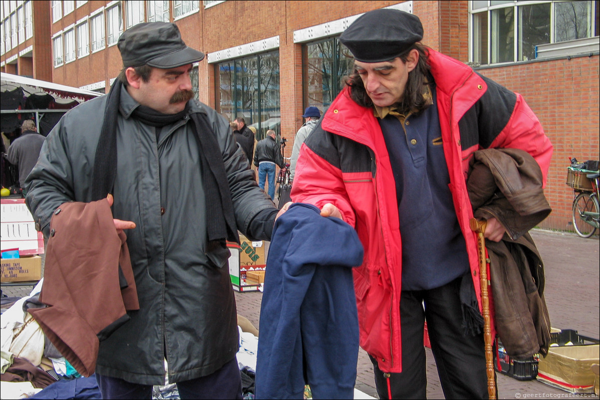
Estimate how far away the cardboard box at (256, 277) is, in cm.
707.4
